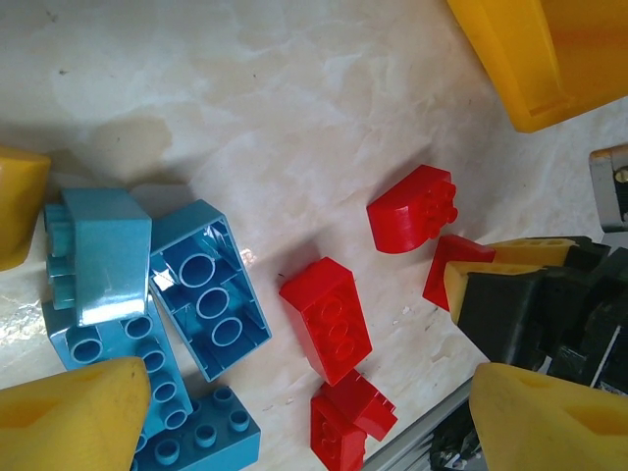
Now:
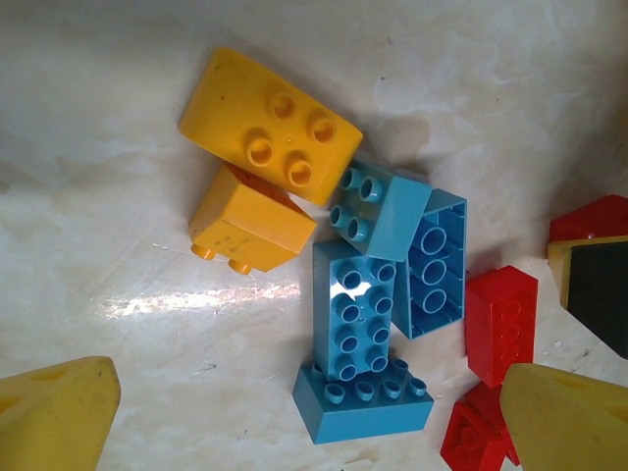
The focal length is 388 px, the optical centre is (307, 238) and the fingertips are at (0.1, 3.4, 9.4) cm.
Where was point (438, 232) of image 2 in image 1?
[199, 259]
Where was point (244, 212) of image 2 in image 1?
out of view
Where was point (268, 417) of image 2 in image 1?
out of view
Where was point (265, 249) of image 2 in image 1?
out of view
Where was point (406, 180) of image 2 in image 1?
[99, 223]
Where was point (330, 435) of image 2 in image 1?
out of view
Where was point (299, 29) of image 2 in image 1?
out of view
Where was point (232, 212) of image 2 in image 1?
out of view
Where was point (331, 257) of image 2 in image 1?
[53, 327]
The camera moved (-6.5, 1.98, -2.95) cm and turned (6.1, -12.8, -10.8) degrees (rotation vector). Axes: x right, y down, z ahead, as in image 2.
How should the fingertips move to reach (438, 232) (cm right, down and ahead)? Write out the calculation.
Same point in image 1: (199, 259)
Lens distortion: small
Corrected for the turn = (199, 259) rotated by (-6.1, 12.8, 10.8) degrees = (282, 287)
Disparity in x = 282 - 438 = -156 px
Pixels from centre = 282 - 307 = -25 px
Depth = (focal length * move right - pixels from centre * move ahead) / disparity = (388 * (-6.5) - (-25) * (-2.95)) / (-156) = (-2522 - 73.75) / (-156) = -2595.75 / (-156) = 16.6 cm
Right of the camera = (x - centre x) * depth / focal length = (438 - 307) * 16.6 / 388 = 5.6 cm
Down from the camera = (y - centre y) * depth / focal length = (232 - 238) * 16.6 / 388 = -0.3 cm
From the fingertips = (right, down, depth) - fingertips = (5.6, -0.3, 16.6) - (0.1, 3.4, 9.4) = (5.5, -3.7, 7.2) cm
Between the fingers? no
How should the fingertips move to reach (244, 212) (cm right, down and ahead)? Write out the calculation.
Same point in image 1: out of view, so can't triangulate
Estimated depth ~ 12.2 cm
Right of the camera = (x - centre x) * depth / focal length = (244 - 307) * 12.2 / 388 = -2.0 cm
Down from the camera = (y - centre y) * depth / focal length = (212 - 238) * 12.2 / 388 = -0.8 cm
From the fingertips = (right, down, depth) - fingertips = (-2.0, -0.8, 12.2) - (0.1, 3.4, 9.4) = (-2.1, -4.2, 2.8) cm
Between the fingers? no
